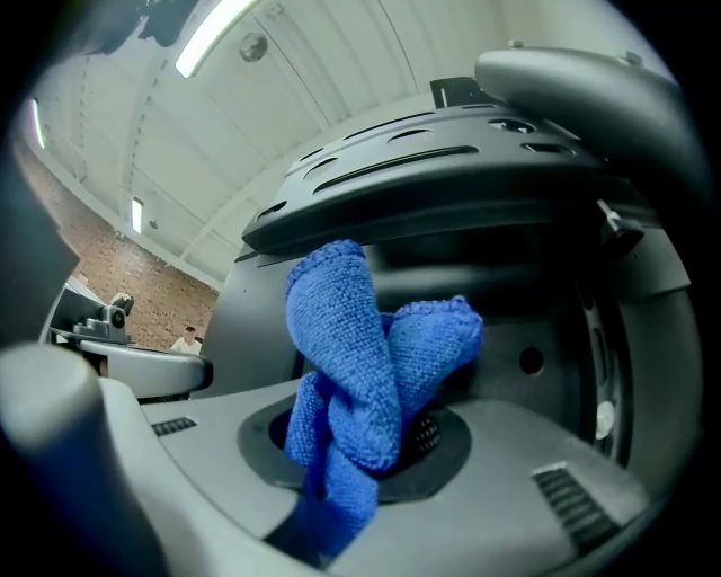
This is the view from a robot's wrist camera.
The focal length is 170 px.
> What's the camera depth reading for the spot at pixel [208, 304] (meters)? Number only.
3.32
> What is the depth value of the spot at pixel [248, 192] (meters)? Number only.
1.60
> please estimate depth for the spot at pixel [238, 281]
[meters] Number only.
0.28
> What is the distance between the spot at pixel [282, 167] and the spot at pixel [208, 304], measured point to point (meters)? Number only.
3.88
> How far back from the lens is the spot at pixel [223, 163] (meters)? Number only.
1.28
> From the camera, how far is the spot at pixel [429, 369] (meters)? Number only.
0.06
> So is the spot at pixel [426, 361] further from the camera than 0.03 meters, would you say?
Yep
